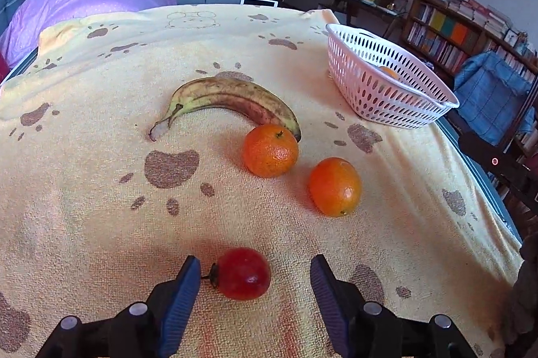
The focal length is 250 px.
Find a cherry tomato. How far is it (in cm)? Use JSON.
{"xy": [240, 273], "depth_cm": 11.4}
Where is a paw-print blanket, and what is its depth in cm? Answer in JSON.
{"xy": [65, 213], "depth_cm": 13.9}
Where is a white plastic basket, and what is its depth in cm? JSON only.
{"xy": [412, 101], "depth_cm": 20.5}
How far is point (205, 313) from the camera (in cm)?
12.1
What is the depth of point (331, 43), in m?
0.252
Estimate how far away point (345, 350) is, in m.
0.065
